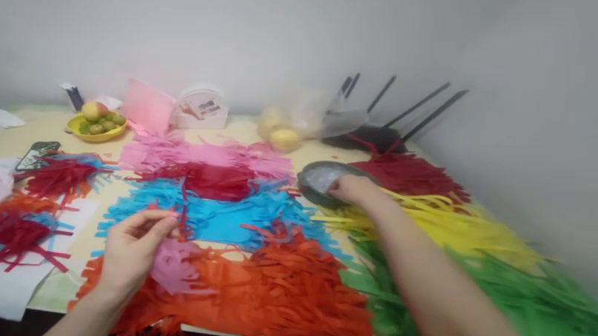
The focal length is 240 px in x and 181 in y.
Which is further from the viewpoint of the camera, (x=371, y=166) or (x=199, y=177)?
(x=371, y=166)

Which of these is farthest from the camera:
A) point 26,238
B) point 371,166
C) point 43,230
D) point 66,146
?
point 371,166

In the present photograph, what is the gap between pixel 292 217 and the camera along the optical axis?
1.765ft

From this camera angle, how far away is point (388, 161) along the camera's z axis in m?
0.874

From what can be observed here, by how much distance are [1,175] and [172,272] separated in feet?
1.573

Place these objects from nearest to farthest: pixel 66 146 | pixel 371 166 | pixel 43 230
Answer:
pixel 43 230 → pixel 66 146 → pixel 371 166

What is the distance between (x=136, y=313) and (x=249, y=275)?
7.77 inches

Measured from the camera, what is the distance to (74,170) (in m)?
0.394

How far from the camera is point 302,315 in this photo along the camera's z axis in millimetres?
398

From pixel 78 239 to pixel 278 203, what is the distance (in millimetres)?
415

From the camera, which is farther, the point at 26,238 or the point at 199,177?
the point at 199,177

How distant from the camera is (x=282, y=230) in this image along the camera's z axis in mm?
497

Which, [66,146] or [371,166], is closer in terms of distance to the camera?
[66,146]

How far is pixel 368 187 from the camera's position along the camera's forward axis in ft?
1.731

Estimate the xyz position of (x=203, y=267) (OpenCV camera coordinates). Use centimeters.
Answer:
(-15.2, 23.9, 39.9)

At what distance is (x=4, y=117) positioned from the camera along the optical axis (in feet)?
1.504

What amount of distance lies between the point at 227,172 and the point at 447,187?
552 millimetres

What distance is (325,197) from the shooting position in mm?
612

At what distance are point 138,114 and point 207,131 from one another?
0.240 meters

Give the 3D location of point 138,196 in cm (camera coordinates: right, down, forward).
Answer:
(-32.2, 8.5, 43.5)

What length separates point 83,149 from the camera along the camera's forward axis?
1.675 ft

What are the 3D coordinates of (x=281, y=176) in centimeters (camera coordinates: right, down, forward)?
(-4.1, 2.7, 66.3)

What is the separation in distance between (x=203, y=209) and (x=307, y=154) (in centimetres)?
44.7
